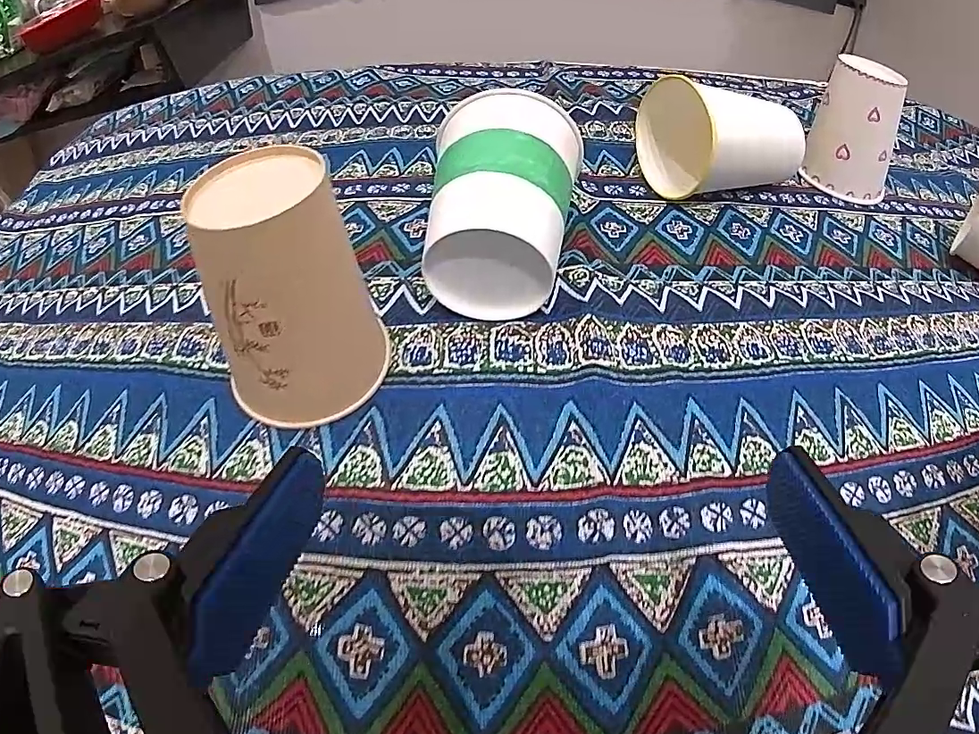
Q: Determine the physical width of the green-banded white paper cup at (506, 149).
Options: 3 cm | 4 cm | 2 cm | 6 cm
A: 6 cm
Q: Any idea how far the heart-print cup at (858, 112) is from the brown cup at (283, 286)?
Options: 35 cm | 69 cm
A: 35 cm
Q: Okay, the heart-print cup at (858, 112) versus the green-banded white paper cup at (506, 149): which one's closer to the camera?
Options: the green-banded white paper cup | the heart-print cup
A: the green-banded white paper cup
